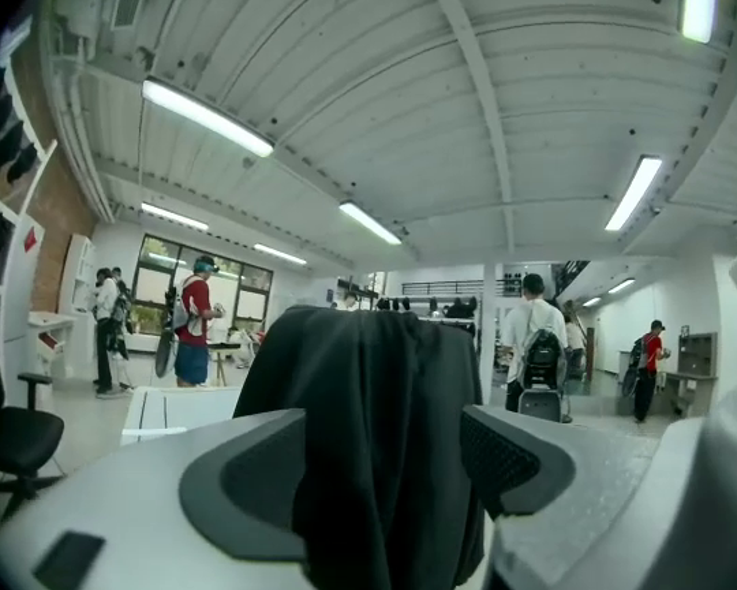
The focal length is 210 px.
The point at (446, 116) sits 1.4 metres from the camera.
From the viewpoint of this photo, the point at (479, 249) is 3.7 metres away.
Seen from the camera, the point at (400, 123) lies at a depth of 1.5 metres.
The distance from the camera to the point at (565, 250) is 2.7 metres.
